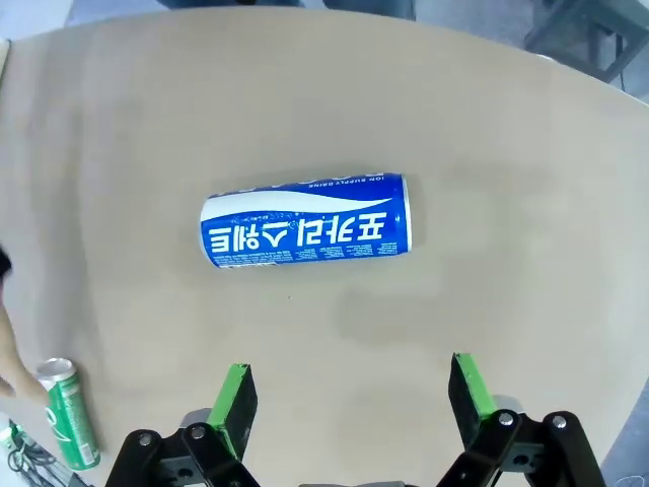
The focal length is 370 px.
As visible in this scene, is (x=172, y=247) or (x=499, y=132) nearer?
(x=499, y=132)

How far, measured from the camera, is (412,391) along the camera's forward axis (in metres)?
0.26

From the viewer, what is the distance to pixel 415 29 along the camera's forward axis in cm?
21.7

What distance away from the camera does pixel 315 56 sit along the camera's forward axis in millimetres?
238

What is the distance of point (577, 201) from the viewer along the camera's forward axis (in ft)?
0.67

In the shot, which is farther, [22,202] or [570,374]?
[22,202]

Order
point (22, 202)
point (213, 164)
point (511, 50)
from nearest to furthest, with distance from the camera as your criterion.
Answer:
1. point (511, 50)
2. point (213, 164)
3. point (22, 202)

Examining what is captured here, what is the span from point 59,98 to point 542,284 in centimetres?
51.2

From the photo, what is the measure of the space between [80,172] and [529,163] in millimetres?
407

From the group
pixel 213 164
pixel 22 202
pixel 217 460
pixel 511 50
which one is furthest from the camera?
pixel 22 202

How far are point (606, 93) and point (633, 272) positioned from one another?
0.433ft

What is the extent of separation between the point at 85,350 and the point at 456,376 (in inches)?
15.86

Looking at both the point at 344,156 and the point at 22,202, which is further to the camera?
the point at 22,202

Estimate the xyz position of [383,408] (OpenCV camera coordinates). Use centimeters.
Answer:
(5.3, 11.7, 26.4)

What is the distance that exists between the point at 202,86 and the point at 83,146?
0.531 feet

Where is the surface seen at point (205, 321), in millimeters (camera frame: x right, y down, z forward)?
(-92, 55, 299)

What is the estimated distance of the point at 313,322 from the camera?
0.27 meters

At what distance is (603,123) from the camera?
19.0 centimetres

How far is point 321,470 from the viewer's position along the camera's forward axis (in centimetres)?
28.5

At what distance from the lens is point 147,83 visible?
286 mm

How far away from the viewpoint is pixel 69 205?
34.1 cm

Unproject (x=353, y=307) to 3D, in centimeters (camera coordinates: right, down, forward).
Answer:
(2.7, 3.7, 25.9)

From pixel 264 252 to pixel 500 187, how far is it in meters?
0.16
